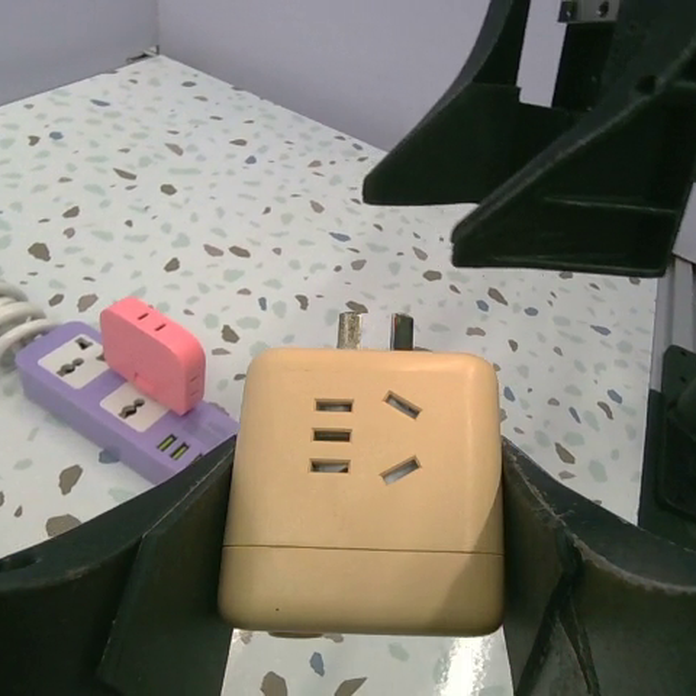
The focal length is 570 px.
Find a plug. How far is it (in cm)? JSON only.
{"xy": [360, 486], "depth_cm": 11.1}
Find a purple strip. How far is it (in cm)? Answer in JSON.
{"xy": [122, 409], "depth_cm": 33.3}
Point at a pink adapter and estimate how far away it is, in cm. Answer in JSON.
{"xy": [151, 348], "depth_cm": 30.9}
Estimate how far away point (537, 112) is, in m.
0.262
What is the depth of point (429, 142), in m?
0.264
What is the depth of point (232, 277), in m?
0.483
